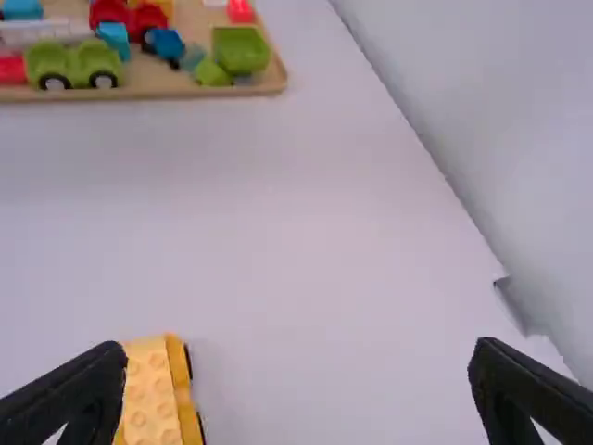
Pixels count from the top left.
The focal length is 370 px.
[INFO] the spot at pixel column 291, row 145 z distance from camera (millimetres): 452
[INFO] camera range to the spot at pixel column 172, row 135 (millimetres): 413
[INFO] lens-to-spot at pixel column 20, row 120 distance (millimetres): 373
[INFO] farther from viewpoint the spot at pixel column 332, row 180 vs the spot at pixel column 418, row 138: spot at pixel column 418, row 138
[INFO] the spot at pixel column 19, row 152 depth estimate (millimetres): 353
